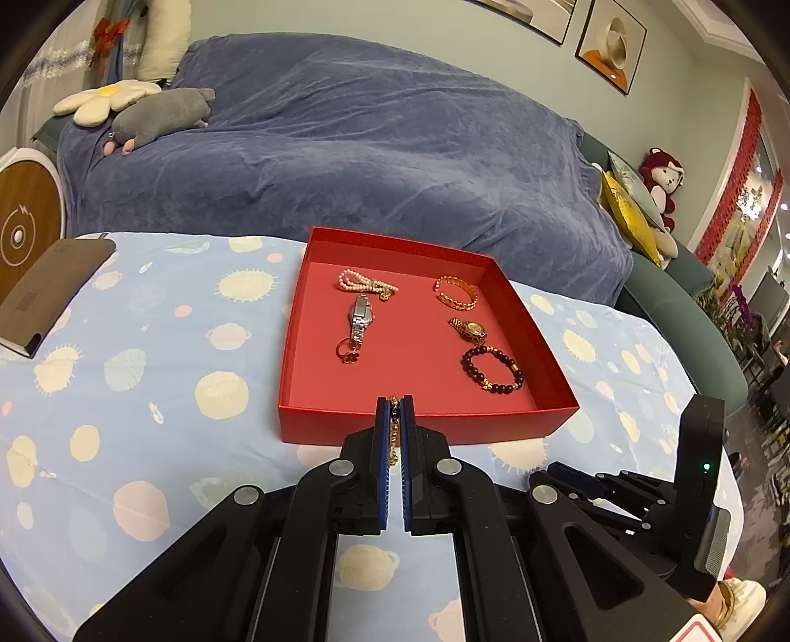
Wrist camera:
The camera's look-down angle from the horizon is 40 degrees.
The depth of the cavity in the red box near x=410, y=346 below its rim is 47 mm.
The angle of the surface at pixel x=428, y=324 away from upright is 88 degrees.
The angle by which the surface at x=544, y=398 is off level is 87 degrees.
